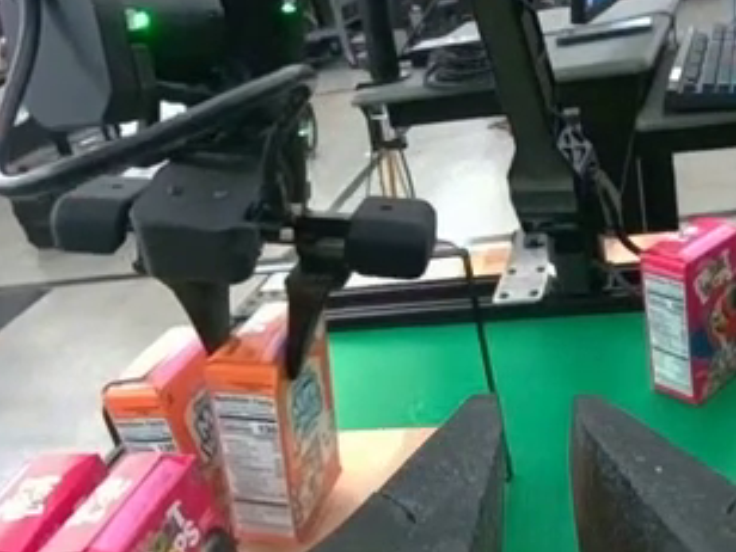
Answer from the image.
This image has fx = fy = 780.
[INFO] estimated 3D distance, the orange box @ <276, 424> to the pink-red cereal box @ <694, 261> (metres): 0.31
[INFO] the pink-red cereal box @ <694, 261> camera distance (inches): 22
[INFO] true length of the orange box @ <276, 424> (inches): 5
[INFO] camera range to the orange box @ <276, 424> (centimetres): 41
